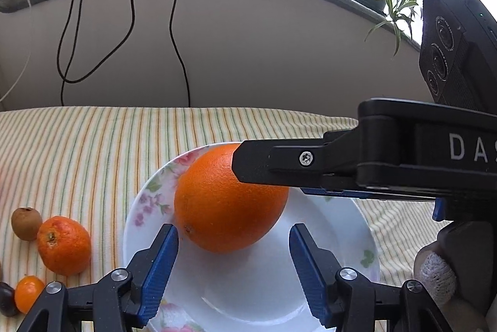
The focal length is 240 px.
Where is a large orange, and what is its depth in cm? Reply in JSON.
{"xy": [224, 214], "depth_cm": 12.1}
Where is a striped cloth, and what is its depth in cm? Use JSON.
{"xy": [81, 163], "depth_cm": 18.2}
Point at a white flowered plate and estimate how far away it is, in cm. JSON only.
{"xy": [233, 315], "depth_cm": 12.7}
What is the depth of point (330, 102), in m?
0.501
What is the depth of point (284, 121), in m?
0.303
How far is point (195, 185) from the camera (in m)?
0.127
